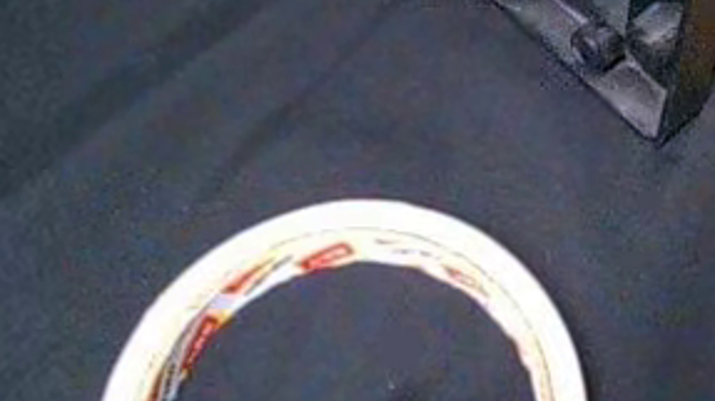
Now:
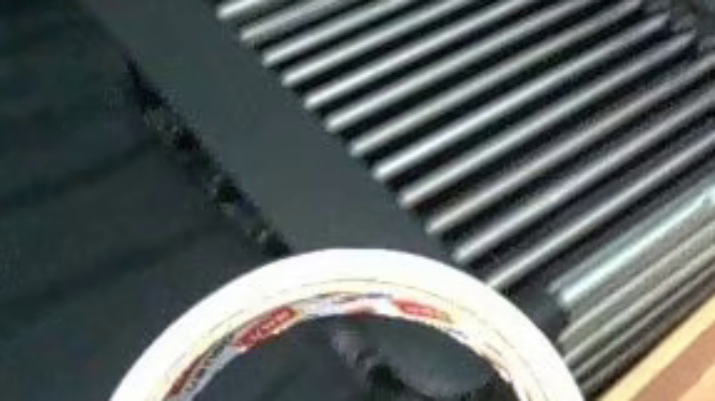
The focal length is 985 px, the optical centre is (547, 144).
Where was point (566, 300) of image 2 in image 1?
out of view
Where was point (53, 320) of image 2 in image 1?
out of view
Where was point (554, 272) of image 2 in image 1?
out of view
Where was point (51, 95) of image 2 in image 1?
out of view
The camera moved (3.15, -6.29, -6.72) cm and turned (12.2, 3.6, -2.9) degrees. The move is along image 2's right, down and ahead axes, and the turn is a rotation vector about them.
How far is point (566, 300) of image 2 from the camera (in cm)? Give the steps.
In image 1: out of view, so can't triangulate
Depth by eye ≈ 25.5 cm
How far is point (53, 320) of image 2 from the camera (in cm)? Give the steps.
In image 1: out of view, so can't triangulate
Depth by eye ≈ 32.8 cm
